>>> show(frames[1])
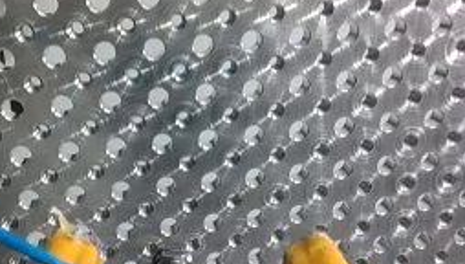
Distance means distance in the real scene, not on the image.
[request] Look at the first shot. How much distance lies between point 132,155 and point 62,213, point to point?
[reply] 41 millimetres
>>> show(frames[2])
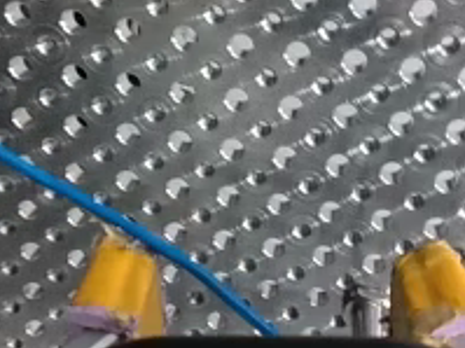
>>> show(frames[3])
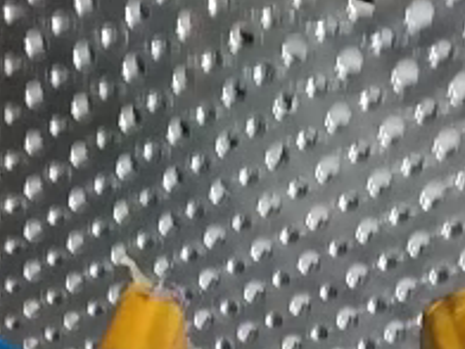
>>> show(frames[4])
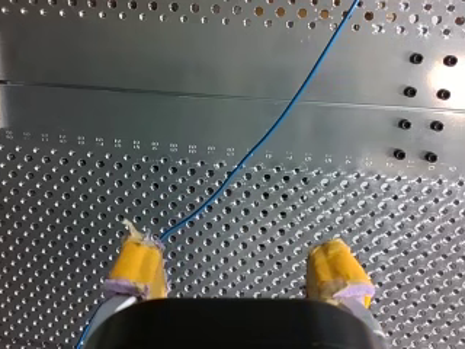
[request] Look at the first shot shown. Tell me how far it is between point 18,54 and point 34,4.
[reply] 20 millimetres
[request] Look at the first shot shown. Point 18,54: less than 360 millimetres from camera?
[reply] yes
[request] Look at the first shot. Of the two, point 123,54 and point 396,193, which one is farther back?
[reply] point 396,193
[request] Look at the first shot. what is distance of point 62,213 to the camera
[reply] 238 millimetres
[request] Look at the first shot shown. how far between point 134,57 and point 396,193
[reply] 135 millimetres
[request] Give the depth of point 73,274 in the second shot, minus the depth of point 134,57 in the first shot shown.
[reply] 77 millimetres
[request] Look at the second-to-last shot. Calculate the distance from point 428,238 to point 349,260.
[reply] 32 millimetres
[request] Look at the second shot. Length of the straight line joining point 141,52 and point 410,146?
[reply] 103 millimetres
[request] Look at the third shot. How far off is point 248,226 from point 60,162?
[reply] 83 millimetres
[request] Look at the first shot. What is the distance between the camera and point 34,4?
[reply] 212 millimetres
